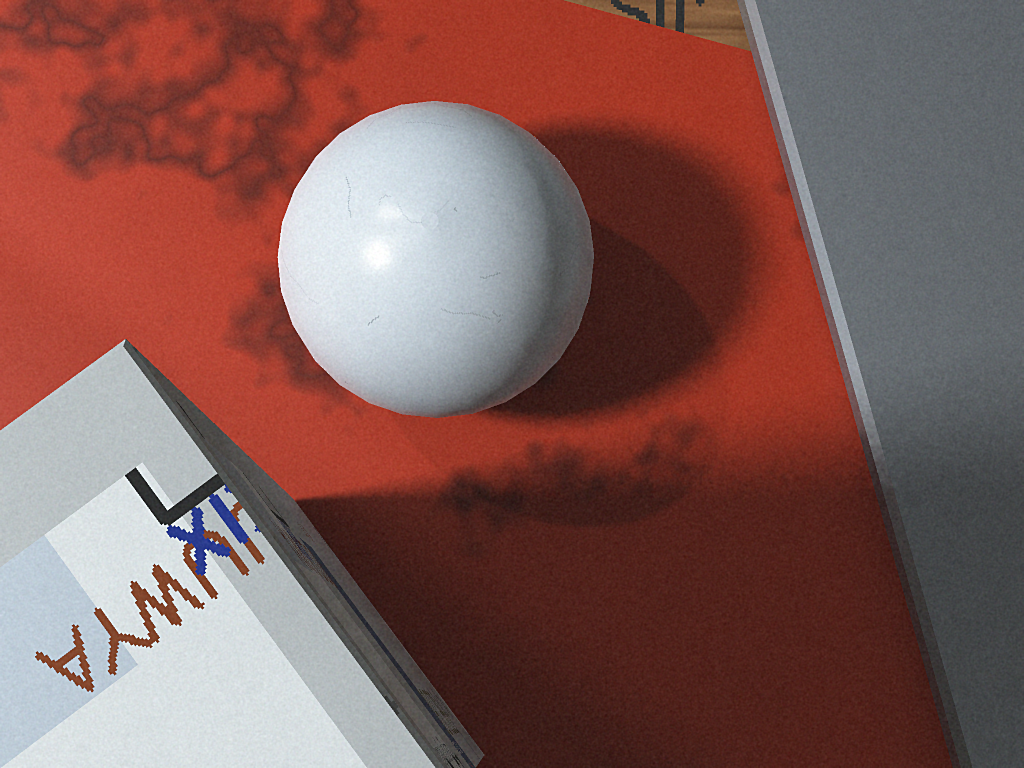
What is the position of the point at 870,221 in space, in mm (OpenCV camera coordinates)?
(80, -36, 435)

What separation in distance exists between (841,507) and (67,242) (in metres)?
0.187

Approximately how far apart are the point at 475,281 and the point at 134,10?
130 millimetres

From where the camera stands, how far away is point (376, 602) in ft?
1.420

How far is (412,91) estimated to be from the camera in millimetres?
452

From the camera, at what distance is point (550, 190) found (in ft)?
1.287

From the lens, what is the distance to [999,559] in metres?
0.422

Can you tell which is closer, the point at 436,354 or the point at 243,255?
the point at 436,354

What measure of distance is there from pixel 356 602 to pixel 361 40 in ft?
0.519

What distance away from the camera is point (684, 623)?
1.417ft

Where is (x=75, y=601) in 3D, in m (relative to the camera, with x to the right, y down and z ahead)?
(-0.054, 0.027, 0.241)

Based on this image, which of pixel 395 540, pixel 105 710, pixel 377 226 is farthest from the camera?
pixel 395 540

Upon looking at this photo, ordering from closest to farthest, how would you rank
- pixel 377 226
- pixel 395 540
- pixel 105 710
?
pixel 105 710, pixel 377 226, pixel 395 540

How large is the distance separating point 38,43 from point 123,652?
250 mm

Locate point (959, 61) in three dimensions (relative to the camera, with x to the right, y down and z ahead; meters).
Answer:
(0.102, -0.073, 0.441)

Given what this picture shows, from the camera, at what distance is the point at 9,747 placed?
0.238m

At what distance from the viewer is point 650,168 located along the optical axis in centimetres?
44.9

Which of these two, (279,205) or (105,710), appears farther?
(279,205)

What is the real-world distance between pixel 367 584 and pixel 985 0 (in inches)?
7.62

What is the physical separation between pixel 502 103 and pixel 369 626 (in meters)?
0.163

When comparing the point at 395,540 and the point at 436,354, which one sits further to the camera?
the point at 395,540

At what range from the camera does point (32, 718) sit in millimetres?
239

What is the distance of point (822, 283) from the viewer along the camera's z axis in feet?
1.432
